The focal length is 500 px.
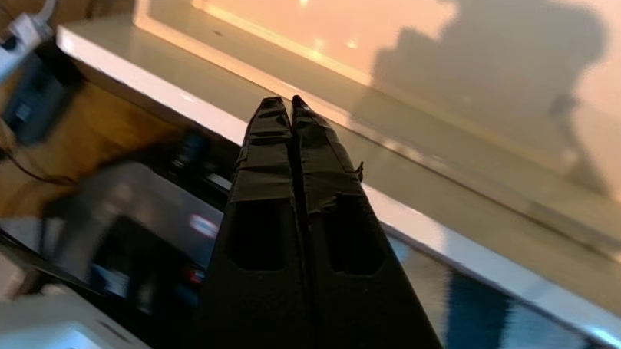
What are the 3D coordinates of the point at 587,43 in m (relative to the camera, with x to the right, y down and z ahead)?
(0.176, -0.085, 0.340)

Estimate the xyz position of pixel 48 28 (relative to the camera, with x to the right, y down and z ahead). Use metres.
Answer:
(-0.503, -0.280, 0.878)

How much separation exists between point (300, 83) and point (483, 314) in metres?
0.564

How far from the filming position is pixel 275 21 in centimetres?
40.9

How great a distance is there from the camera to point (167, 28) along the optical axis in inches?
14.69

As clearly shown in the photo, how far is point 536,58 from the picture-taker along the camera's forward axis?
354 millimetres

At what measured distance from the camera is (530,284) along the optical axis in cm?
29.5

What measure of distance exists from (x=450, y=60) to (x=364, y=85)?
0.067 meters

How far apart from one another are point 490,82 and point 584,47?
0.059m

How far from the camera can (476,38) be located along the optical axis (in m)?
0.361

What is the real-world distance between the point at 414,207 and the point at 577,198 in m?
0.130

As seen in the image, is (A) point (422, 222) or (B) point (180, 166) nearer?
(A) point (422, 222)

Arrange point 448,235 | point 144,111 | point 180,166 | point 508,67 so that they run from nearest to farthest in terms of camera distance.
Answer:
point 448,235
point 508,67
point 180,166
point 144,111

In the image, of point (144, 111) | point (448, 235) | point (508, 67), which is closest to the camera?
point (448, 235)

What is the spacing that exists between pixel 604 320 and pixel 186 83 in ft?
0.919

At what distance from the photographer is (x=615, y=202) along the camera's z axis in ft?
1.216

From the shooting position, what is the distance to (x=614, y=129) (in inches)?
14.07

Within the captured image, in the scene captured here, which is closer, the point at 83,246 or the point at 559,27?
the point at 559,27

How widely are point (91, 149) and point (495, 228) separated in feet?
2.763

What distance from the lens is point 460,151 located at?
36.2cm

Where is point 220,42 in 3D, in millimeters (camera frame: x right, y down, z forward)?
(-72, -105, 383)

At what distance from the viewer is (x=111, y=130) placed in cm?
91.2

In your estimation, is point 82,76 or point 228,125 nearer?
point 228,125
